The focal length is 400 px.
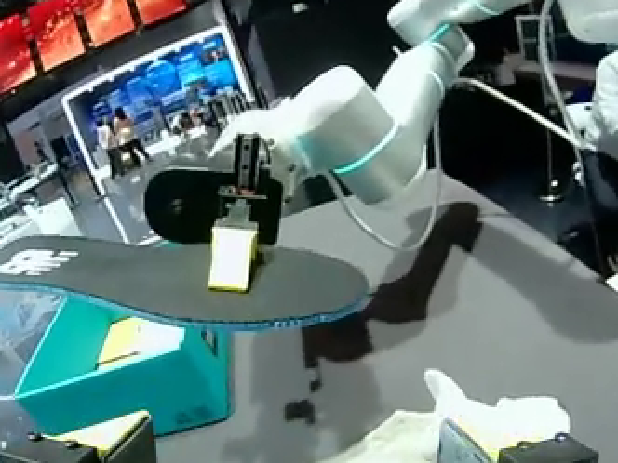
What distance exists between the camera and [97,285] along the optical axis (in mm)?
196

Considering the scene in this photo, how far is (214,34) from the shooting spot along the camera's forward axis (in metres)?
5.01

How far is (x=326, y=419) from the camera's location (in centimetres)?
44.6

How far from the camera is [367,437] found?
1.005 ft

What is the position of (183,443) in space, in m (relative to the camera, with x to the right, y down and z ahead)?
(-0.174, 0.283, 0.460)

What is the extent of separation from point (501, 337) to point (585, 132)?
157.4cm

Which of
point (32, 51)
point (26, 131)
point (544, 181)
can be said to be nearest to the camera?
point (544, 181)

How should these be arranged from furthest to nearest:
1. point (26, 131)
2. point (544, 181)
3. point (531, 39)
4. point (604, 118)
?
point (26, 131), point (544, 181), point (531, 39), point (604, 118)

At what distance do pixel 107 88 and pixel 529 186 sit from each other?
5.38m

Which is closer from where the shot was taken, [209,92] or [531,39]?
[531,39]

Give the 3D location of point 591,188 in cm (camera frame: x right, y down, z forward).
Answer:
(121.8, -22.6, 139.2)

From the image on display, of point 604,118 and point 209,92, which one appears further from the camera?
point 209,92

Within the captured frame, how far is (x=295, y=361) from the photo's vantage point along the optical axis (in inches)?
21.88

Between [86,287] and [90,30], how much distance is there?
20.151 ft

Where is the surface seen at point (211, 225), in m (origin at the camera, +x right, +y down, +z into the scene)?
(-0.078, -0.005, 0.310)

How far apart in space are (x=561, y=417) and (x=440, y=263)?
1.331 feet

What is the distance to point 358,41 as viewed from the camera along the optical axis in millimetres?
2401

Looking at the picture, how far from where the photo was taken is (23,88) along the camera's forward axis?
4.56 meters

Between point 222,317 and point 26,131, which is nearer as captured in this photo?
point 222,317

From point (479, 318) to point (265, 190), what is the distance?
0.39m

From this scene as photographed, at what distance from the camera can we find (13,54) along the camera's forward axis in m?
4.29

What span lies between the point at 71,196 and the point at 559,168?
238.34 inches

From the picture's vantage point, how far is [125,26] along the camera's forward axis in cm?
470.8
